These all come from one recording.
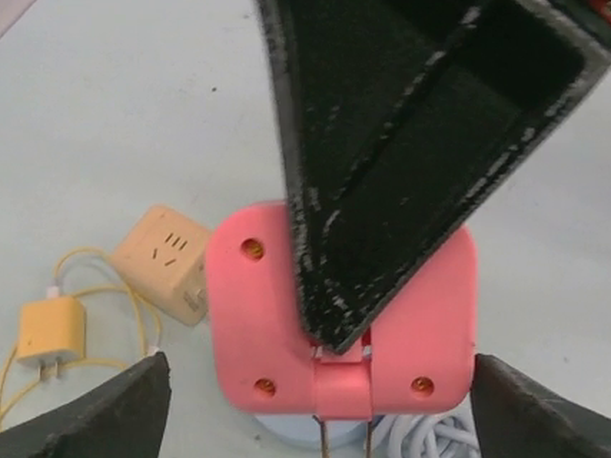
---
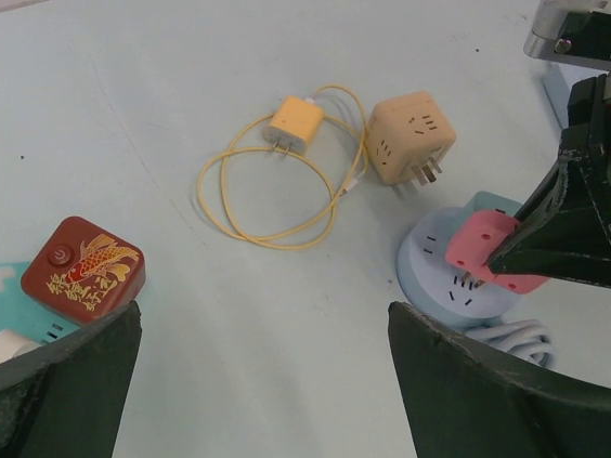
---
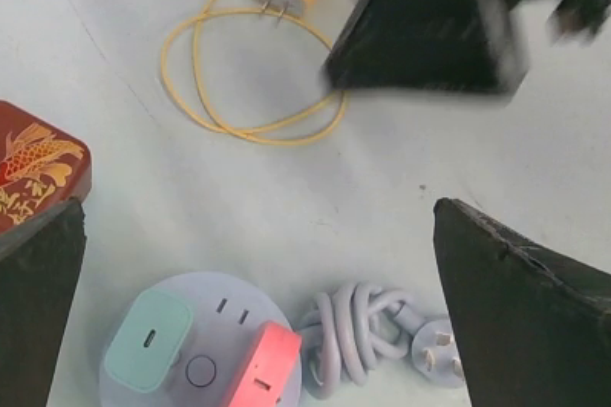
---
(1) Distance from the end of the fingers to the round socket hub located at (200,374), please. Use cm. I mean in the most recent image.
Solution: 17.7
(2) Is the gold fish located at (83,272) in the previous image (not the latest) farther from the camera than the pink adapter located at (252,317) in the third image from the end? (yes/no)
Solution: yes
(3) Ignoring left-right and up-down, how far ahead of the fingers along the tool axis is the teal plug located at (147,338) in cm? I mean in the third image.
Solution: 1.9
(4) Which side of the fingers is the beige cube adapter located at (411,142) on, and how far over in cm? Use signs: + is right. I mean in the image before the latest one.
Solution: +12.3
